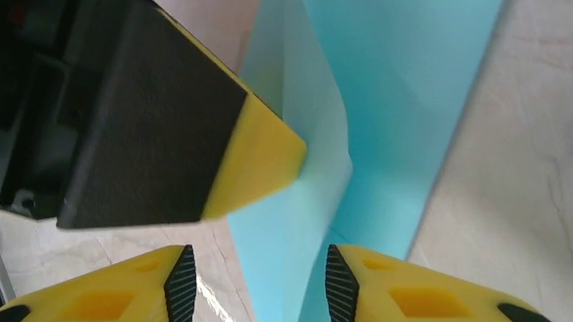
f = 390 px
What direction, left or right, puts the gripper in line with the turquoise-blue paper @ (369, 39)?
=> Right.
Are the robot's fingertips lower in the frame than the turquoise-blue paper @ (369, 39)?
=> Yes.
